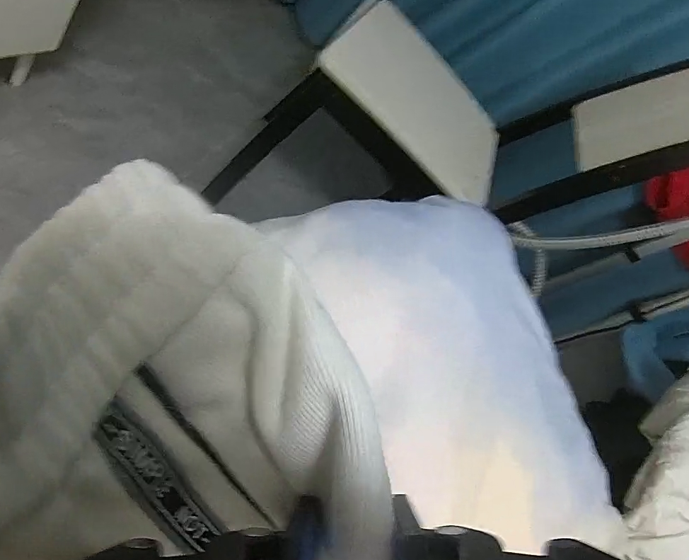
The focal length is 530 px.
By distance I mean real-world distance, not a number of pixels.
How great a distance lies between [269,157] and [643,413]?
106.5 cm

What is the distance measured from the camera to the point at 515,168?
1.280 metres

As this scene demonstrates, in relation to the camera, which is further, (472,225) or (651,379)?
(651,379)

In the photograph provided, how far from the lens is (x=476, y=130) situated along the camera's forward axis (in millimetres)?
1079

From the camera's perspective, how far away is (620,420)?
3.408ft

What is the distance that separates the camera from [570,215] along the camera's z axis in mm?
1239

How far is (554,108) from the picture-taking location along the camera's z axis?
110.9 cm

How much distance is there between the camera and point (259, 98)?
53.66 inches

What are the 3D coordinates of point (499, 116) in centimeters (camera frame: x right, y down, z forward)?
(41.0, -45.7, 135.7)

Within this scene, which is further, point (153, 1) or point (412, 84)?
point (153, 1)

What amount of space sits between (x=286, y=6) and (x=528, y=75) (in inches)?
33.86

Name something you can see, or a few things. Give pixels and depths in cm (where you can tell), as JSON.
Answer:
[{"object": "chair", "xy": [419, 95], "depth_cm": 96.7}, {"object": "white knit garment", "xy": [235, 343]}, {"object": "grey patterned band", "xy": [165, 492]}]

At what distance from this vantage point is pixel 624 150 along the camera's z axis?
2.690 feet

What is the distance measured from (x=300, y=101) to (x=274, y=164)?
1.406 feet

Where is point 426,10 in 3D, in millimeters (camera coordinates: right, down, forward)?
(228, -797, 1399)

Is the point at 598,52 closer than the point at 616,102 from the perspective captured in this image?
No

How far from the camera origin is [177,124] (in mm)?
1150

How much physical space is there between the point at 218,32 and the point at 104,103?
0.477m
